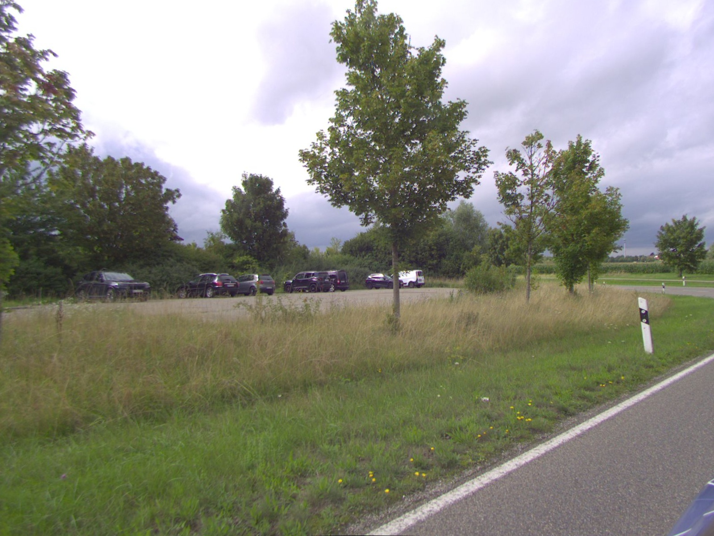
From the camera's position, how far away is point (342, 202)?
1044cm

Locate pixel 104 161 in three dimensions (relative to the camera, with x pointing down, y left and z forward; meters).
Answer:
(-6.86, 16.98, 30.09)

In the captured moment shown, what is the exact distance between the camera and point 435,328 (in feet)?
33.5

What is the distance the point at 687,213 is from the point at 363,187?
66624 mm

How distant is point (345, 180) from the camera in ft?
30.4

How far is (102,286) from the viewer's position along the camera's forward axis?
22.6 metres

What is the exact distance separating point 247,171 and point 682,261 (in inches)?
2221

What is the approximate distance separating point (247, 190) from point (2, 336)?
126ft

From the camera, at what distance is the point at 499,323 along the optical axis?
10846 millimetres

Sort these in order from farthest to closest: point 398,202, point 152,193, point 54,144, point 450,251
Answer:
point 450,251 > point 152,193 > point 398,202 > point 54,144

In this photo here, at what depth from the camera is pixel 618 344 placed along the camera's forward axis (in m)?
8.91

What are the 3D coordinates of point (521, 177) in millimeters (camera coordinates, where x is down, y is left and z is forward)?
(-3203, -6056, 16118)

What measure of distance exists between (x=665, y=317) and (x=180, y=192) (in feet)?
102

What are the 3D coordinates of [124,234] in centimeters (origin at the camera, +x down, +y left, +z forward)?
(-226, 1631, 3143)

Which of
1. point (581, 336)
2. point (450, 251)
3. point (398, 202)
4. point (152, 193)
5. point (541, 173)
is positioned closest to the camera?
point (398, 202)

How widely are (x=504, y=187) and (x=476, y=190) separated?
7241 millimetres

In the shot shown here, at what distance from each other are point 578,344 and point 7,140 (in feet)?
36.0

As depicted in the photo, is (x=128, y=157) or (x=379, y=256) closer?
(x=128, y=157)

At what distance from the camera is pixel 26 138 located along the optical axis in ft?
23.4

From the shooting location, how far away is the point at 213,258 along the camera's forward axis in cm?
3755

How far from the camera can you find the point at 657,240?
202 ft

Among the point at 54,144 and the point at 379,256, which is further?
the point at 379,256

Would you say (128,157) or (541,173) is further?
(128,157)
